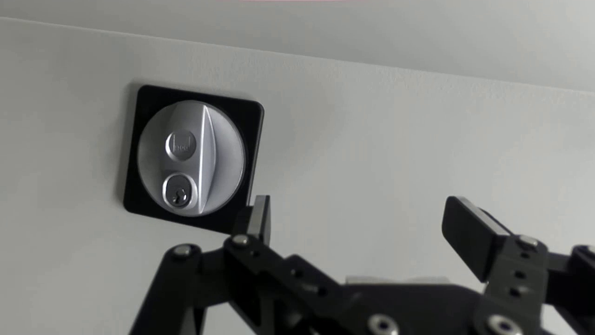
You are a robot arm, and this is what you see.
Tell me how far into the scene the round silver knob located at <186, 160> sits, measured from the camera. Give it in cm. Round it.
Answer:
20 cm.
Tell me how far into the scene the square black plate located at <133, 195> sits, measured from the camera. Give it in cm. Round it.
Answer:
22 cm.
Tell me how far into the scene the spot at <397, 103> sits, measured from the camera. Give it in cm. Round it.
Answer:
20 cm.
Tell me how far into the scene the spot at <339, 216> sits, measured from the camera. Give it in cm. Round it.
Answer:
21 cm.
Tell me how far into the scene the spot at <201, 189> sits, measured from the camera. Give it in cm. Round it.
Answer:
20 cm.
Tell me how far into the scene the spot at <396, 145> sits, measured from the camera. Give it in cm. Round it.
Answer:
20 cm.
